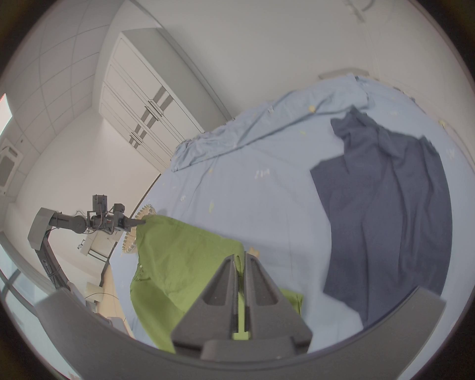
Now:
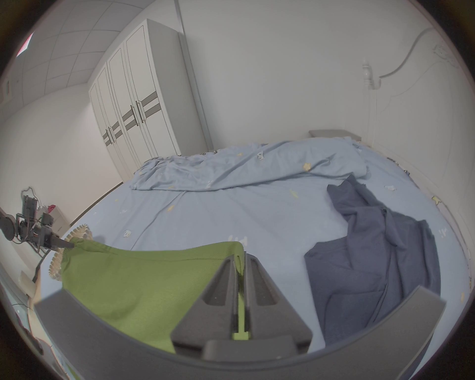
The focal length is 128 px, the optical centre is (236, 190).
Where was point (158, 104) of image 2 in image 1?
[169, 95]
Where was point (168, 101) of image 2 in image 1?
[177, 89]
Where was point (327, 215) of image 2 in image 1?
[329, 141]
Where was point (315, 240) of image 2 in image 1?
[319, 159]
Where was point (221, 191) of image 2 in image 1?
[246, 146]
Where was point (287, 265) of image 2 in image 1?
[298, 178]
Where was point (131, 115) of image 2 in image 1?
[149, 114]
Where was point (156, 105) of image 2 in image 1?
[168, 97]
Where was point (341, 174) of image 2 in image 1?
[343, 108]
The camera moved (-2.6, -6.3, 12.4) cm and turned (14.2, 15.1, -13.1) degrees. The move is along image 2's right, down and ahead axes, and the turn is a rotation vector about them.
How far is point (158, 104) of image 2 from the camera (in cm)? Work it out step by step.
Match in image 1: (169, 95)
Lens distortion: too large to triangulate
Estimated depth ≈ 90.0 cm
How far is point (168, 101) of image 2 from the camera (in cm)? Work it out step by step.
Match in image 1: (177, 89)
Lens distortion: too large to triangulate
Estimated depth ≈ 93.2 cm
